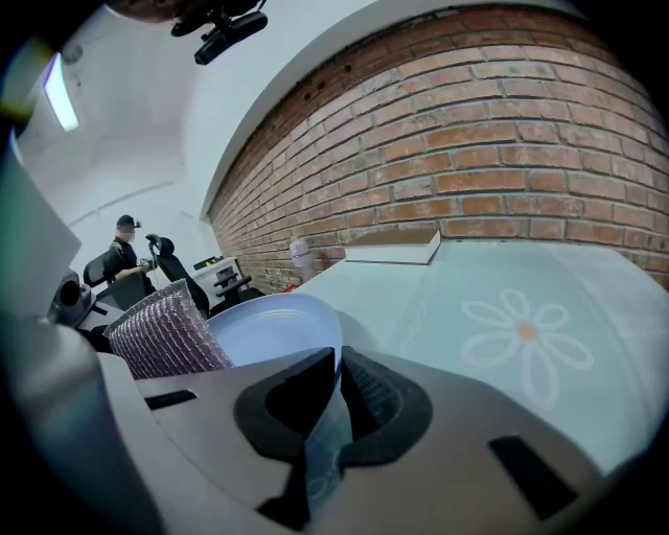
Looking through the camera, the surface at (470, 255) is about 0.278 m away.
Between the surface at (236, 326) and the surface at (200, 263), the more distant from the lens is the surface at (200, 263).
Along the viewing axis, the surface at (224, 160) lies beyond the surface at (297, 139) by 0.224 m.
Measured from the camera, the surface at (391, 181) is 0.417 m away.
